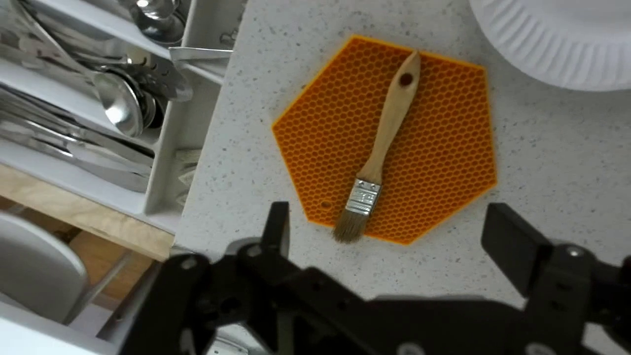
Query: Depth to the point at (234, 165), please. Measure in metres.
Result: 0.323
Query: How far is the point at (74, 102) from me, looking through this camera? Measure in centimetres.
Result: 45.1
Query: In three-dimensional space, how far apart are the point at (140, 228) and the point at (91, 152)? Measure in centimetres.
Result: 12.7
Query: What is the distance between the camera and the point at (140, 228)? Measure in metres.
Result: 0.499
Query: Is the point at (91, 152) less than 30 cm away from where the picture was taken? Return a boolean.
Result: False
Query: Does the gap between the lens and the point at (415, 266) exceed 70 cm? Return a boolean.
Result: False
